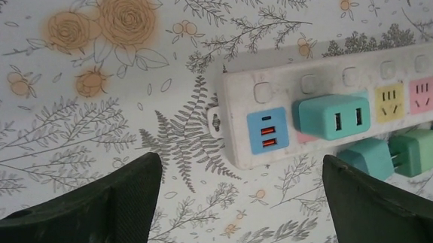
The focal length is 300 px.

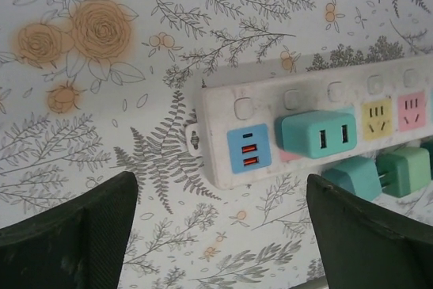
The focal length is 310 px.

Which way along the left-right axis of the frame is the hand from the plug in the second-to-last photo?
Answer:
Left
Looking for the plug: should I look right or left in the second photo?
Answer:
Right
